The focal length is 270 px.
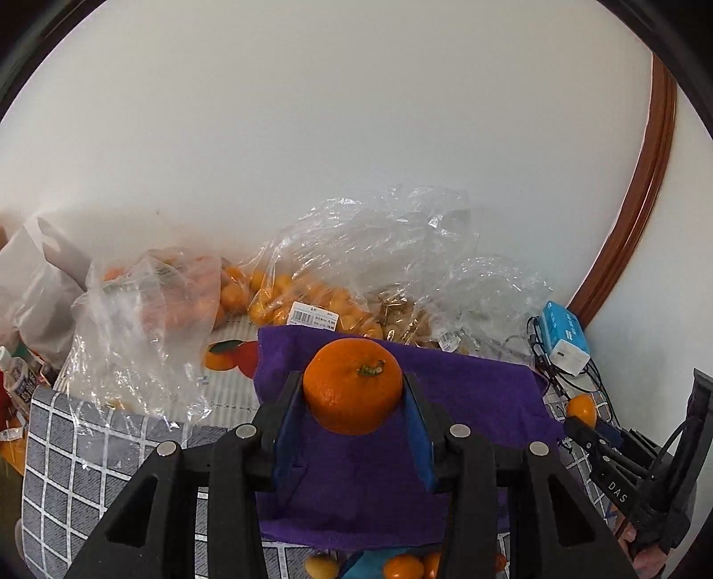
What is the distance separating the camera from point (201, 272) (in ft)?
0.94

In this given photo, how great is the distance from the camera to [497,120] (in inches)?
10.74

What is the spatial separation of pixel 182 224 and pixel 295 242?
17.4cm

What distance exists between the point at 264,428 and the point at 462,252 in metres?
0.36

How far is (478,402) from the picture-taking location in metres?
0.30

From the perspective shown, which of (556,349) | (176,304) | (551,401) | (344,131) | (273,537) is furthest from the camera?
(556,349)

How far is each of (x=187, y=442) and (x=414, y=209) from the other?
12.16 inches

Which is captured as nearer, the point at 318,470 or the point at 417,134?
the point at 318,470

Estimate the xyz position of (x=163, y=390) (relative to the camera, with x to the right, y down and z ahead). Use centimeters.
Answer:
(-17.4, 7.5, 20.1)

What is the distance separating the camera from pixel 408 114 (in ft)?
0.89

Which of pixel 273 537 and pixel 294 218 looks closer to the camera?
pixel 273 537

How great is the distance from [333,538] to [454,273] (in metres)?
0.34

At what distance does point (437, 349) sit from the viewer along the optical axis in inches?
12.90

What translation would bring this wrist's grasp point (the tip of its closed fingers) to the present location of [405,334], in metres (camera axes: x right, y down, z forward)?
(0.065, -0.003, 0.201)

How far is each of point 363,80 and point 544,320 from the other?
550mm

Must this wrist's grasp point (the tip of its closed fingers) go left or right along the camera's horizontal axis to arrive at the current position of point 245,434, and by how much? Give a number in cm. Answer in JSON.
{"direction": "left", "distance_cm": 3.2}

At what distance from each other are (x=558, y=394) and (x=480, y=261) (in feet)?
0.87

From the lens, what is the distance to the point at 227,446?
67 millimetres

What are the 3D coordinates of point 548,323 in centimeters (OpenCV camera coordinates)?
(40.0, 2.9, 45.5)

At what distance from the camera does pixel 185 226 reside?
1.050ft

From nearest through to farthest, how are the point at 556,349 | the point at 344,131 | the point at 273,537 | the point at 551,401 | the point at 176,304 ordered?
1. the point at 273,537
2. the point at 176,304
3. the point at 344,131
4. the point at 551,401
5. the point at 556,349

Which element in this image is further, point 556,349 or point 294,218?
point 556,349

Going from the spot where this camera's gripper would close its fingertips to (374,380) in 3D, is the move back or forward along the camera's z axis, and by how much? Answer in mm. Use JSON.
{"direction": "back", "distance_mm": 29}

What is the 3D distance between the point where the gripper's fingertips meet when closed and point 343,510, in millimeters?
144

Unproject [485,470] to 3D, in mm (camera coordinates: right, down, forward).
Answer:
(35, 43, 58)

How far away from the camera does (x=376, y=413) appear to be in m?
0.10

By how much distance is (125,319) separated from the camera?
0.20 metres
